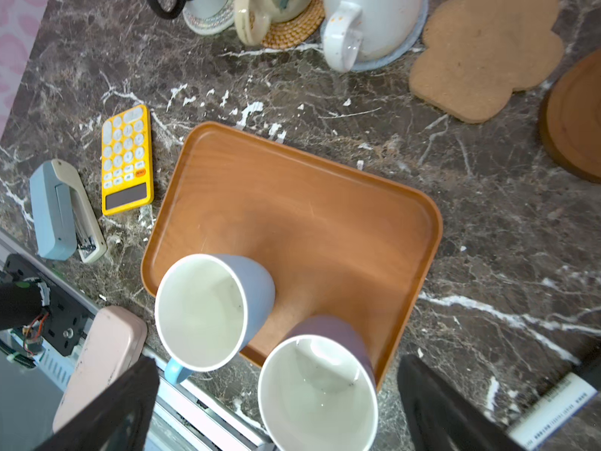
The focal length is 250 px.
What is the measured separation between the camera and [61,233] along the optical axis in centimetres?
29.6

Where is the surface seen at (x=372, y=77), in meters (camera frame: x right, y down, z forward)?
(0.076, -0.150, 0.284)

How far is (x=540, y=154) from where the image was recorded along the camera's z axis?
24.6 centimetres

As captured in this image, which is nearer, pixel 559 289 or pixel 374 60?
pixel 559 289

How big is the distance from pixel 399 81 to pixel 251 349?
1.040 ft

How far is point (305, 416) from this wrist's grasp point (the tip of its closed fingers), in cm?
16.1

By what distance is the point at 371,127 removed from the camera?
280 millimetres

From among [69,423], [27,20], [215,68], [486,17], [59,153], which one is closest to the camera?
[69,423]

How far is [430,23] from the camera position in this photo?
10.58 inches

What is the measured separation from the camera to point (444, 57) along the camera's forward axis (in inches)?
10.36

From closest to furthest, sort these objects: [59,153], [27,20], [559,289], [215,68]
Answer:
[559,289] < [215,68] < [59,153] < [27,20]

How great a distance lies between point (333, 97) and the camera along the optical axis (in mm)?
291

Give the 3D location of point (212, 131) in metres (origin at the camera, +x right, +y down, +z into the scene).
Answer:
(-0.115, -0.113, 0.317)

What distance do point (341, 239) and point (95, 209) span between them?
0.366 meters

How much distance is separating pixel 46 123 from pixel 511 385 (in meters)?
0.708

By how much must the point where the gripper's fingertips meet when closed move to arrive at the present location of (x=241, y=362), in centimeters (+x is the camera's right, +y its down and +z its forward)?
(-5.9, 9.9, 19.6)

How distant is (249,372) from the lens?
287mm

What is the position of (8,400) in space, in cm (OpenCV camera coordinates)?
(-47.3, 26.5, 36.2)

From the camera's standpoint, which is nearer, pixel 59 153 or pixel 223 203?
pixel 223 203

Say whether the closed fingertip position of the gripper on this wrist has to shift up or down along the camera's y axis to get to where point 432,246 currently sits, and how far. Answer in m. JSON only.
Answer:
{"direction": "up", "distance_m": 0.032}

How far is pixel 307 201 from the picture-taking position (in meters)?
0.284

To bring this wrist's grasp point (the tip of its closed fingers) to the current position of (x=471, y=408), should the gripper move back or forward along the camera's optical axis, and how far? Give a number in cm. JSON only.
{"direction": "back", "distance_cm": 2.2}

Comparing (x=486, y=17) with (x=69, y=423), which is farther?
(x=486, y=17)

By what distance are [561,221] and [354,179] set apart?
0.176 metres

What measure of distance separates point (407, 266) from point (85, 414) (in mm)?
253

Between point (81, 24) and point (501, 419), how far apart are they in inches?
29.26

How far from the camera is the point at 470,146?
258 millimetres
